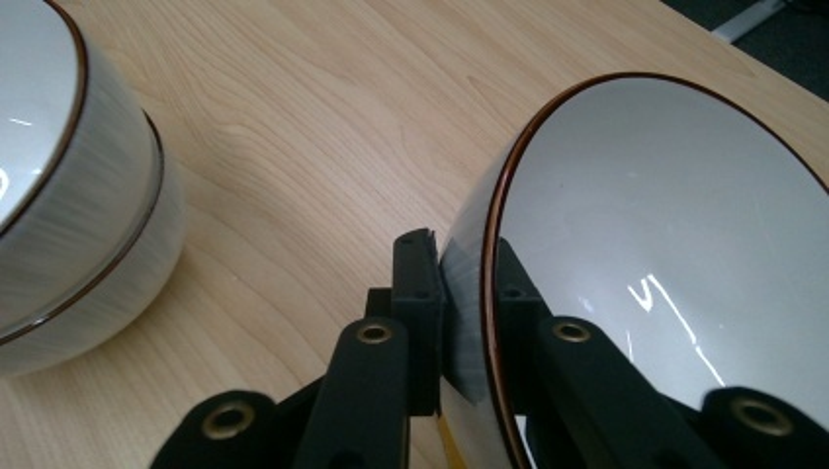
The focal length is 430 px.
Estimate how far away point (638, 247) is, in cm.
14.6
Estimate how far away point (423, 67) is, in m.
0.271
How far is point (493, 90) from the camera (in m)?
0.266
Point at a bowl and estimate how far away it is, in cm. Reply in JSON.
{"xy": [90, 190], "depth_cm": 11.2}
